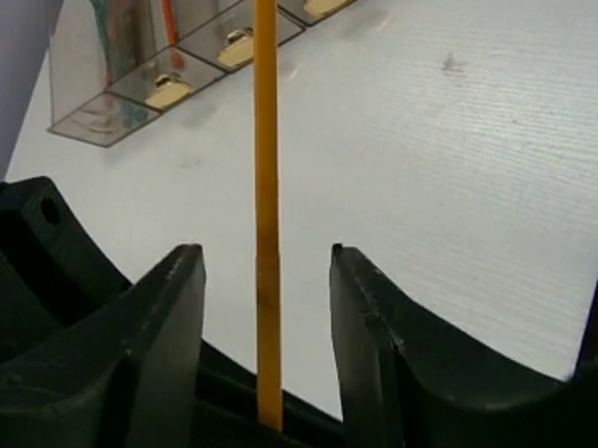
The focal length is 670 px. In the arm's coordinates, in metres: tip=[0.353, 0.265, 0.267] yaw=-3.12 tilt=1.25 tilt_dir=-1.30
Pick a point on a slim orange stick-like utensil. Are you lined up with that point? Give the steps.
Slim orange stick-like utensil: at (264, 396)
Going straight down, the gripper lands at: (573, 328)
Offset right in the image ≈ -0.024 m
Offset up in the image ≈ -0.029 m
Image right, in the arm's axes = (cos(yaw), sin(yaw)) = (cos(-3.12), sin(-3.12)) = (-1.000, -0.022)
Image up, in the arm's axes = (-sin(yaw), cos(yaw)) = (0.022, -1.000)
Move = offset right × image right + offset up × image up = -0.024 × (-1.000, -0.022) + (-0.029) × (0.022, -1.000) = (0.023, 0.030) m
Goal = tip + move = (0.353, 0.265) + (0.023, 0.030) = (0.376, 0.295) m
Distance to move = √(0.023² + 0.030²) = 0.038 m
Lined up (within 0.02 m)? 0.038 ≥ 0.02, so no
